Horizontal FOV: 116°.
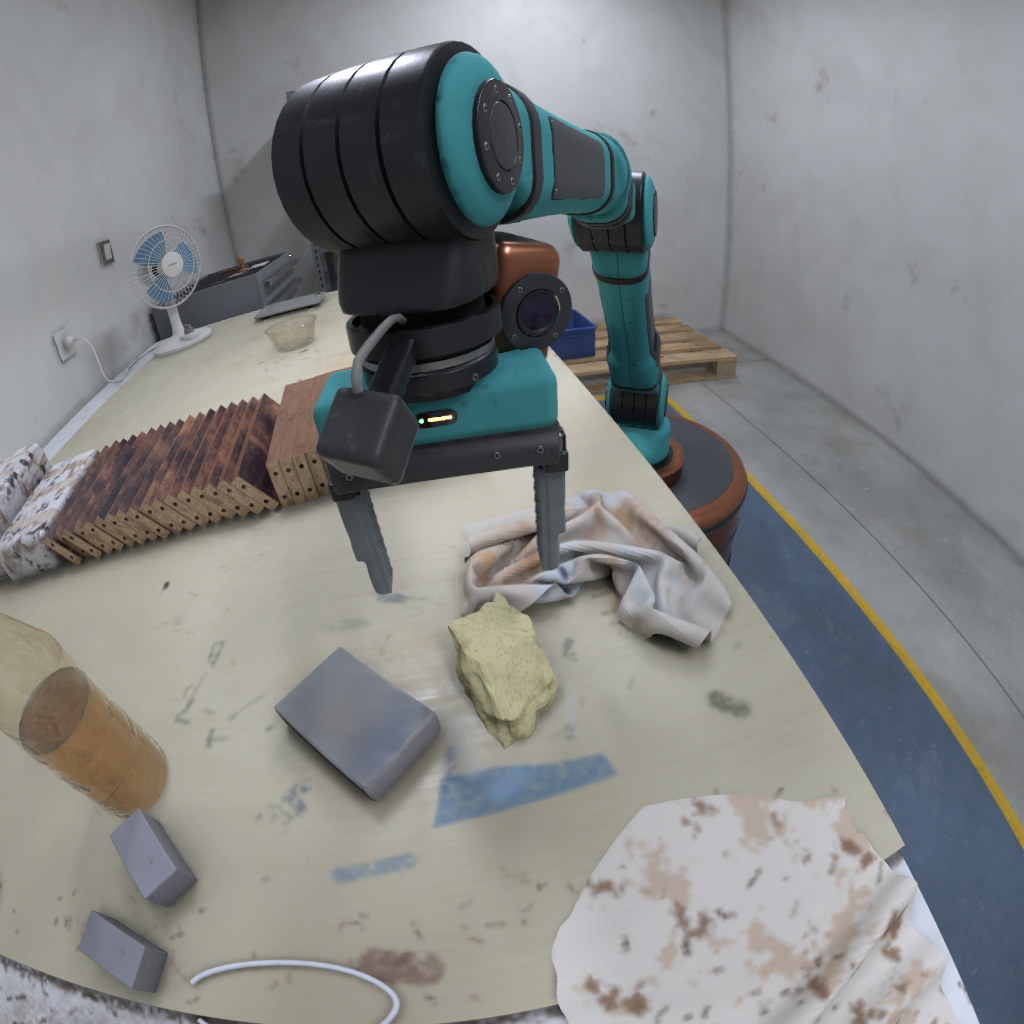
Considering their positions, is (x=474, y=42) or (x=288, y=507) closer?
(x=288, y=507)

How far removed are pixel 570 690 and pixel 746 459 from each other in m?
2.01

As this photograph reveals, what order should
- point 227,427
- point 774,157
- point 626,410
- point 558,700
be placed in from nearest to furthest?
point 558,700
point 227,427
point 626,410
point 774,157

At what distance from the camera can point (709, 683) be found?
13.03 inches

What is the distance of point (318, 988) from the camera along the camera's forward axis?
7.01 inches

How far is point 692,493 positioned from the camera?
1.18 meters

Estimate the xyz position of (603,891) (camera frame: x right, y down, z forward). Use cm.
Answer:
(5.2, 21.4, 22.6)

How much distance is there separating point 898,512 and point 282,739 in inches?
88.84

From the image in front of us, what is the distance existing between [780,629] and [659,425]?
0.74m

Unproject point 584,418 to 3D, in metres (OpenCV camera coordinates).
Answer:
(0.095, -0.123, 0.651)

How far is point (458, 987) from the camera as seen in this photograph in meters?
0.18

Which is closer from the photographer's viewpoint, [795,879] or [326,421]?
[326,421]

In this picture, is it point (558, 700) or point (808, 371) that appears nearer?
point (558, 700)

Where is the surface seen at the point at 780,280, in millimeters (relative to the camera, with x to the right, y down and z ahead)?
(1679, -1448, 2618)

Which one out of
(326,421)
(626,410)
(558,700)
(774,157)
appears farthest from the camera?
(774,157)

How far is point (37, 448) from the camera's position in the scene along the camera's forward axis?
0.58 m

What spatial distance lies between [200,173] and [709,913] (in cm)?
314.3

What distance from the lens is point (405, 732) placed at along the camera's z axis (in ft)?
0.97

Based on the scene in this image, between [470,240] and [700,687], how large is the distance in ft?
1.04

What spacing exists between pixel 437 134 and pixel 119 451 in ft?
2.51

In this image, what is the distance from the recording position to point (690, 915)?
0.675 ft

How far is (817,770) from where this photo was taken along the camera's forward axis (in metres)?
0.26

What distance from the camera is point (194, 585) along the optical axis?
0.45 m
